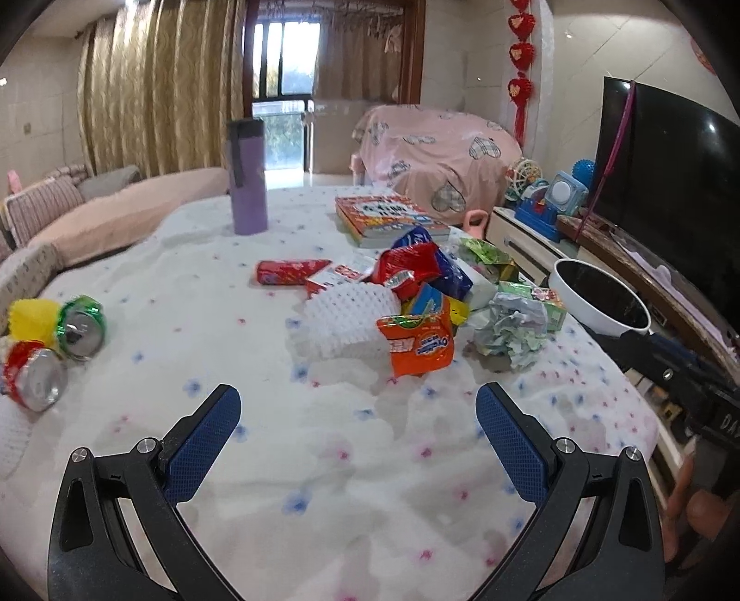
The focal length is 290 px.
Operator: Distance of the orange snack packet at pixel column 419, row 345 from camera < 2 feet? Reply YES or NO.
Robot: YES
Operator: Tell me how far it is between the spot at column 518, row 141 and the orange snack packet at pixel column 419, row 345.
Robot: 6.0 feet or so.
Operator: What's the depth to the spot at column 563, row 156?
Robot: It's 3.8 feet away.
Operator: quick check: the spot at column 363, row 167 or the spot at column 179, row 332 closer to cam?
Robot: Going with the spot at column 179, row 332.
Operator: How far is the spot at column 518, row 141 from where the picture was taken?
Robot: 4.5 feet, roughly.
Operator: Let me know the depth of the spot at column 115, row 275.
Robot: The spot at column 115, row 275 sits about 1.1 feet away.
